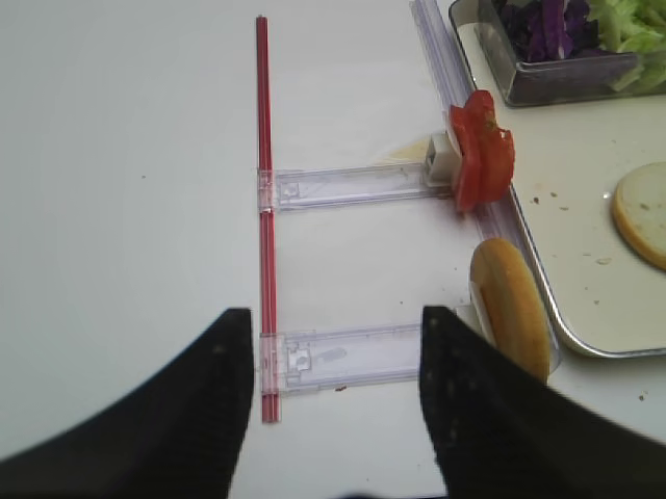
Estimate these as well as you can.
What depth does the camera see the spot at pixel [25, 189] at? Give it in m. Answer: The spot at pixel [25, 189] sits about 0.414 meters away.
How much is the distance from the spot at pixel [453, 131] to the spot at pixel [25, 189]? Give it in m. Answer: My estimate is 0.340 meters.
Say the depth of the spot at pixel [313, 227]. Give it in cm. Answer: 38.9 centimeters from the camera.
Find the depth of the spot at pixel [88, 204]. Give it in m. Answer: 0.405 meters.
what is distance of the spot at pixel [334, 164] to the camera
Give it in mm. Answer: Depth: 422 millimeters.
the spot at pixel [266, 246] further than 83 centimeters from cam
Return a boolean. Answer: false
